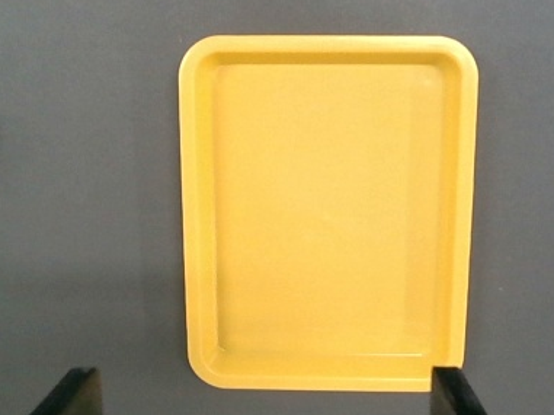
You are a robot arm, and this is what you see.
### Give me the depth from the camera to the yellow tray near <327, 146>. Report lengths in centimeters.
It's 53.4 centimeters away.

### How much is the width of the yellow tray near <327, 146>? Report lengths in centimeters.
26.3 centimeters, roughly.

